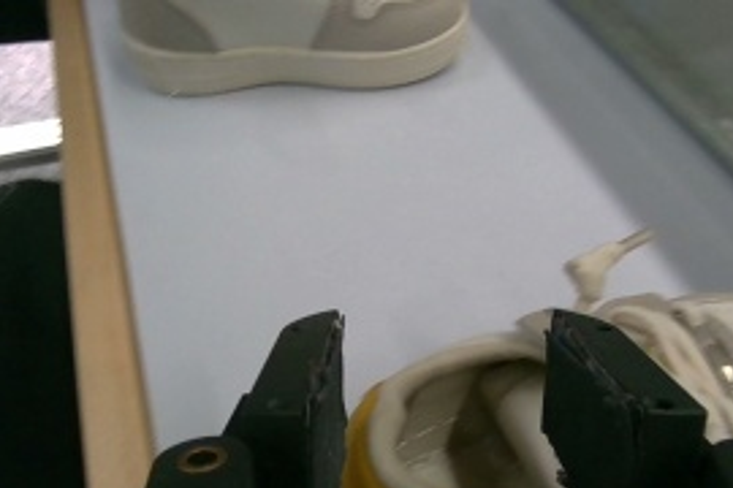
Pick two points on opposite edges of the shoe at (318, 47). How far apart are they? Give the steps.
Physical size ≈ 15.2 cm
Edges: (126, 47), (460, 47)
Size in the image = 460 − 126 = 334 px
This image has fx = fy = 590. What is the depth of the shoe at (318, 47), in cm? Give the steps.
Depth = focal length × physical size ÷ size in the image = 590 × 15.2 ÷ 334 = 26.9 cm
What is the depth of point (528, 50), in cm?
31.2
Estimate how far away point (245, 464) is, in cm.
6.7
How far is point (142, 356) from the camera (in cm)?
19.9
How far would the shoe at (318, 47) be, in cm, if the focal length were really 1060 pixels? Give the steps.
Depth = focal length × physical size ÷ size in the image = 1060 × 15.2 ÷ 334 = 48.2 cm
